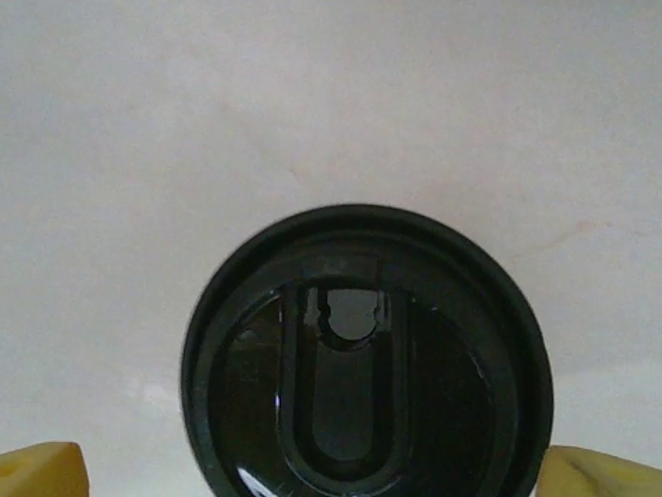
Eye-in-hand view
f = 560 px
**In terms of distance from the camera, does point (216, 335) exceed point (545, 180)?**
no

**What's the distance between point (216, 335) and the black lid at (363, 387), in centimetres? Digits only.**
3.4

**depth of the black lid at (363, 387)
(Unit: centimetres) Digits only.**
11.6

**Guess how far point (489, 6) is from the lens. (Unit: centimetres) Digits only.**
22.9

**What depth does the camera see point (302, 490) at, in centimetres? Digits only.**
11.9

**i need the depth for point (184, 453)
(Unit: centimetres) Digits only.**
25.7

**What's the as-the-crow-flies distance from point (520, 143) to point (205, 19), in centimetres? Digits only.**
15.0

